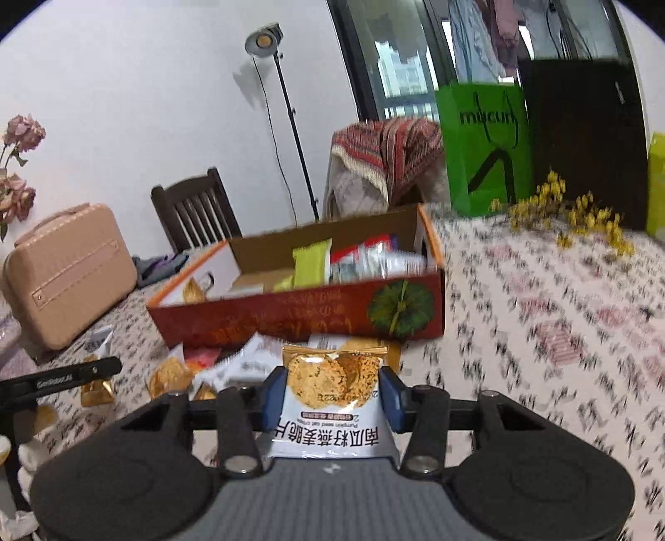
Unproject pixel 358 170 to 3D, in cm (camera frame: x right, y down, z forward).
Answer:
(9.7, -49.8, 111.1)

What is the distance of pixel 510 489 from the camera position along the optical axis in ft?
0.140

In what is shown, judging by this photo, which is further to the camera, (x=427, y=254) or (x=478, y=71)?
(x=478, y=71)

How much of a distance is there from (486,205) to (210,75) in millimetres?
1484

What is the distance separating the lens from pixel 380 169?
1.074m

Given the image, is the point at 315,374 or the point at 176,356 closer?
the point at 315,374

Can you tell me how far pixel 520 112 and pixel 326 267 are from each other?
49.4 centimetres

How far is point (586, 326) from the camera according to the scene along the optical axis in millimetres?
222

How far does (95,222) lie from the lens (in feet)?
1.692

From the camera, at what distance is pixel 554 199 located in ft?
1.271

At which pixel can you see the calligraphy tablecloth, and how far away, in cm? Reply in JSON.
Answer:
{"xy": [540, 325], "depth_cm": 24.6}

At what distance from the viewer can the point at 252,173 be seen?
1.579 meters

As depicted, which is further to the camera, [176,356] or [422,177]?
[422,177]

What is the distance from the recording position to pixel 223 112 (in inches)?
51.58

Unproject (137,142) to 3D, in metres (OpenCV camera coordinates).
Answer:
(-0.672, -0.542, 0.802)

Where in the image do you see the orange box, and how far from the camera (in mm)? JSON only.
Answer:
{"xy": [299, 316], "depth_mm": 282}

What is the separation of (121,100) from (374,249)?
3.457 ft

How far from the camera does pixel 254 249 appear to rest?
0.504m

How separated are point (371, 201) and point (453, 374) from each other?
0.970m
